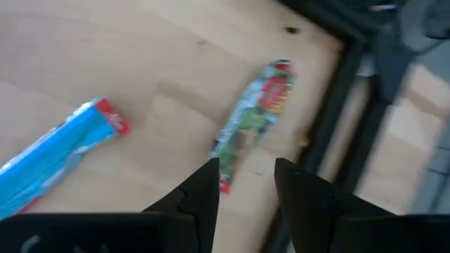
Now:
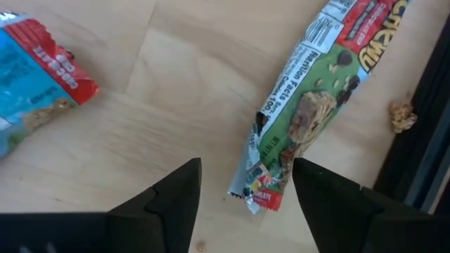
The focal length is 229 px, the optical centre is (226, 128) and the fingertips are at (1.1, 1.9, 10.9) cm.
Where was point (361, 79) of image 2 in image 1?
[271, 121]
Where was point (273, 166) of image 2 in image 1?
[223, 168]
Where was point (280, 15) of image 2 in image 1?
[228, 84]
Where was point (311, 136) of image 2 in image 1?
[245, 152]
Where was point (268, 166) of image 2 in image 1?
[221, 169]
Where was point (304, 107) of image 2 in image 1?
[240, 137]
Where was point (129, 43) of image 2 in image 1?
[145, 102]
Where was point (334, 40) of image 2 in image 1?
[256, 100]
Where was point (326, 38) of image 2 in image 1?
[252, 99]
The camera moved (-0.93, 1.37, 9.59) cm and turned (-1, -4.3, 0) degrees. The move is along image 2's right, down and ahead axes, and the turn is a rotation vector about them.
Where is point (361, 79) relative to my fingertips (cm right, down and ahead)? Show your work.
In image 1: (271, 121)
Lens distortion: small
Without the rotation = (271, 121) rotated by (1, 4.3, 0) degrees = (289, 117)
Disparity in x = 289 − 361 = -72 px
Pixels from centre = 289 − 226 = 63 px
Depth = (focal length × move right − pixels from centre × move ahead) ÷ disparity = (229 × (-0.93) − 63 × 9.59) ÷ (-72) = (-212.97 − 604.17) ÷ (-72) = -817.14 ÷ (-72) = 11.3 cm
Right of the camera = (x − centre x) × depth ÷ focal length = (361 − 226) × 11.3 ÷ 229 = 6.7 cm
Down from the camera = (y − centre y) × depth ÷ focal length = (79 − 128) × 11.3 ÷ 229 = -2.4 cm
From the fingertips = (right, down, depth) − fingertips = (6.7, -2.4, 11.3) − (1.1, 1.9, 10.9) = (5.6, -4.3, 0.4) cm
If I closed now, would that point be between the fingertips? no
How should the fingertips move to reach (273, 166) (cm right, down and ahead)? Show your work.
In image 1: (223, 168)
Lens distortion: small
Without the rotation = (223, 168) rotated by (1, 4.3, 0) degrees = (240, 164)
Disparity in x = 240 − 273 = -33 px
Pixels from centre = 240 − 226 = 14 px
Depth = (focal length × move right − pixels from centre × move ahead) ÷ disparity = (229 × (-0.93) − 14 × 9.59) ÷ (-33) = (-212.97 − 134.26) ÷ (-33) = -347.23 ÷ (-33) = 10.5 cm
Right of the camera = (x − centre x) × depth ÷ focal length = (273 − 226) × 10.5 ÷ 229 = 2.2 cm
Down from the camera = (y − centre y) × depth ÷ focal length = (166 − 128) × 10.5 ÷ 229 = 1.7 cm
From the fingertips = (right, down, depth) − fingertips = (2.2, 1.7, 10.5) − (1.1, 1.9, 10.9) = (1.1, -0.2, -0.4) cm
If I closed now, would that point be between the fingertips? yes
